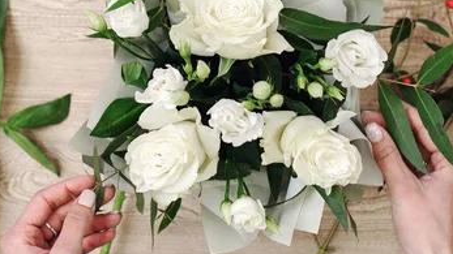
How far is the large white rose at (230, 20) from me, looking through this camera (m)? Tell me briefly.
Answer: 0.635m or so.
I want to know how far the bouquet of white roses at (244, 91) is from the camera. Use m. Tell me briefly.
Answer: Approximately 0.717m.
